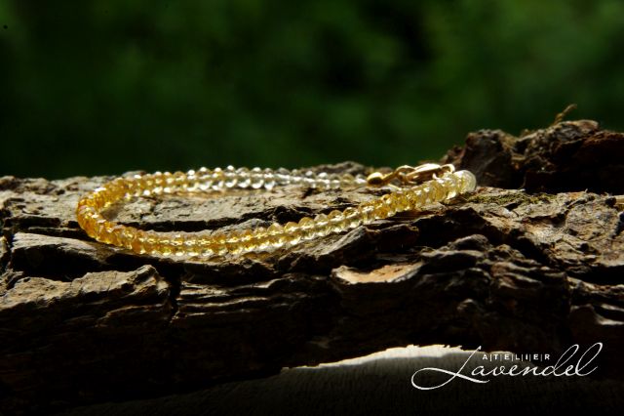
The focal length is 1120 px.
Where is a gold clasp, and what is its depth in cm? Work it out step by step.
Pixel: (409, 174)
Edges: (367, 181), (454, 167)
Size in the image = sqrt((454 - 367)^2 + (181 - 167)^2) = 88 px
True size ≈ 1.7 cm
Distance from the camera = focal length * true size / size in the image = 1120 * 1.7 / 88 = 21.6 cm
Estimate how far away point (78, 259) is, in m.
0.173
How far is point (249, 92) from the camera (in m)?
0.277
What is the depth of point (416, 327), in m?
0.158
